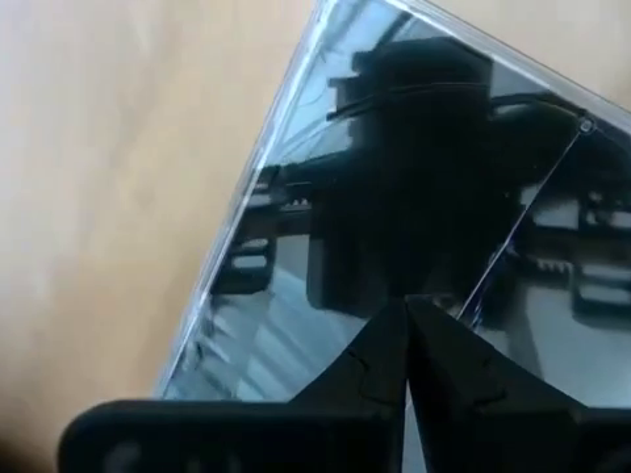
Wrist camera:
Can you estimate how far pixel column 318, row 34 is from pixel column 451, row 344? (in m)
~0.072 m.
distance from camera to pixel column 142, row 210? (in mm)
~111 mm.
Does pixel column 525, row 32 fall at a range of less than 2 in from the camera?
No.
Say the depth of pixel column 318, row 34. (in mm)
~96 mm.
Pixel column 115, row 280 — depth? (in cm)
~11.7 cm.
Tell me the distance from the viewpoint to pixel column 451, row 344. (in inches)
~2.9 in.
